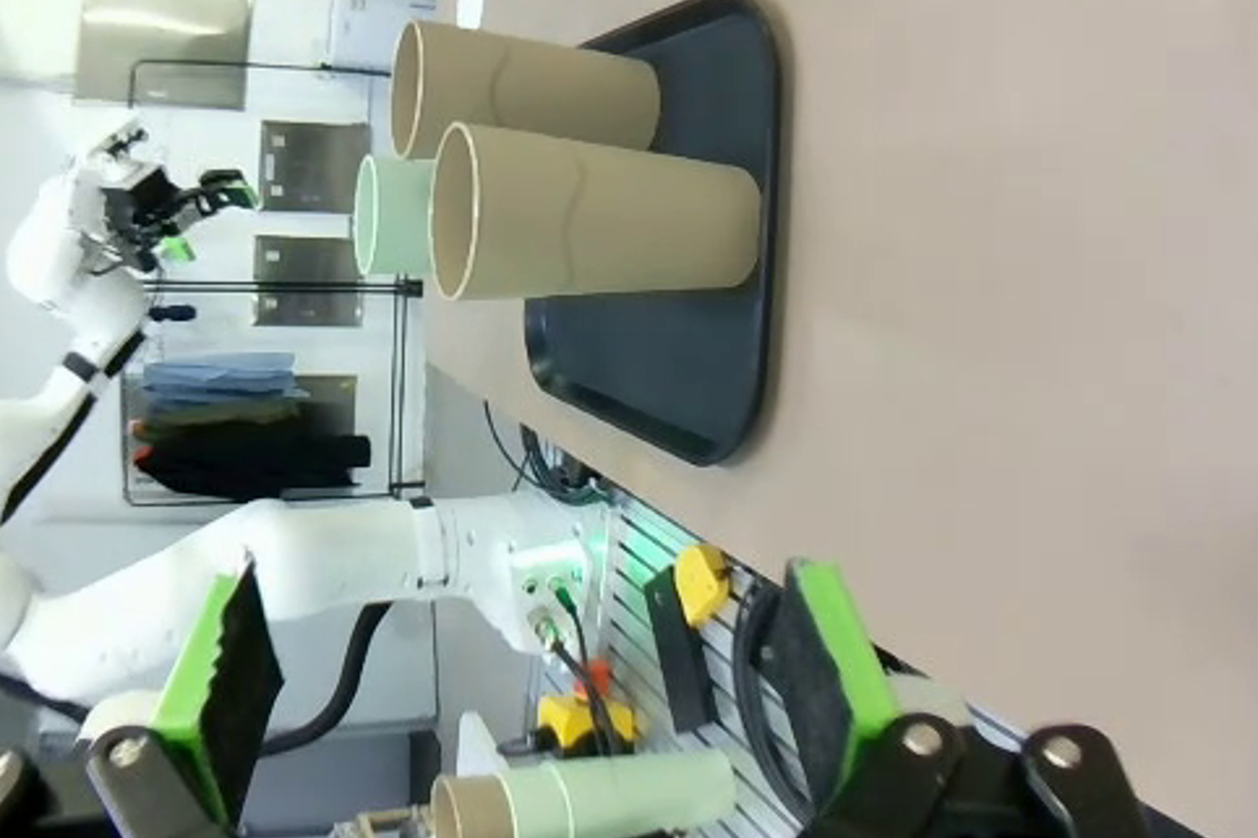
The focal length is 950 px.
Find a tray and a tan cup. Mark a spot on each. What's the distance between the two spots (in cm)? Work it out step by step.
Tray: pixel (669, 366), depth ≈ 56.9 cm
Tan cup: pixel (455, 77), depth ≈ 55.1 cm
Difference across the image ≈ 21.5 cm
Depth difference = 56.9 - 55.1 = 1.8 cm
Distance = √(difference across the image² + depth difference²) = √(21.5² + 1.8²) = 21.6 cm
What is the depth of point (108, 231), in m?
0.967
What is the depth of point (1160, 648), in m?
0.244
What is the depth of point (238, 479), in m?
4.092
